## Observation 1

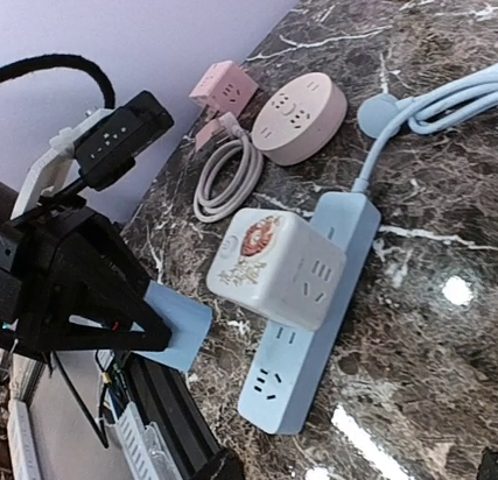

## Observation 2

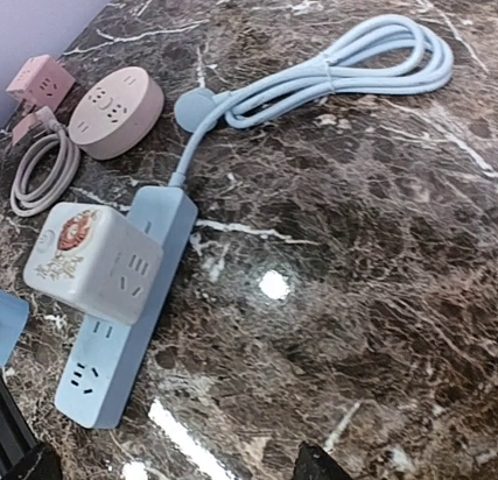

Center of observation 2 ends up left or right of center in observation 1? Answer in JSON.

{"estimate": "right"}

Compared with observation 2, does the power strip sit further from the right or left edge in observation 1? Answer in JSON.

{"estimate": "left"}

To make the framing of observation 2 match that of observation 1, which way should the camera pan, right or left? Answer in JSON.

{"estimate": "left"}

